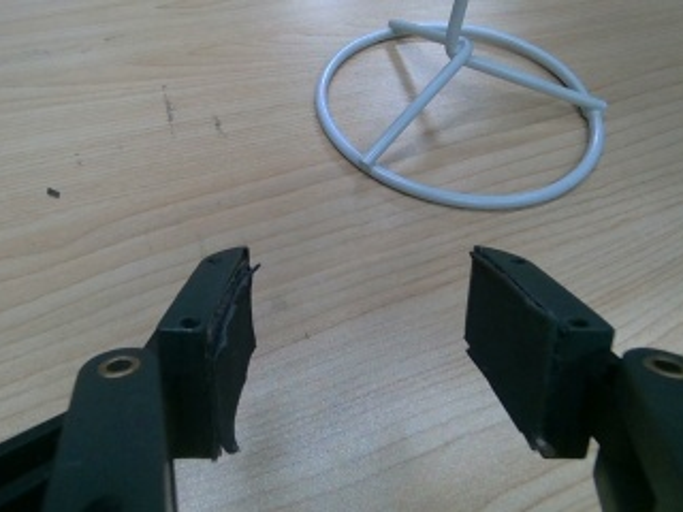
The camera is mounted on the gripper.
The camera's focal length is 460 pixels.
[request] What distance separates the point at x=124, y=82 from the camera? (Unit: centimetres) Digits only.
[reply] 22.7
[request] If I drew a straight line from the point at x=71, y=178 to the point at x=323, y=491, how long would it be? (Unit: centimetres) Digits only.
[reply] 15.9
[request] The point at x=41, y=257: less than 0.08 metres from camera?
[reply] No
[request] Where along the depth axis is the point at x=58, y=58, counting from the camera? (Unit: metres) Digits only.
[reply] 0.236
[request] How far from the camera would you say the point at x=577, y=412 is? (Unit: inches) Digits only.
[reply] 3.0
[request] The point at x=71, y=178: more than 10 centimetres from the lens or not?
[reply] Yes
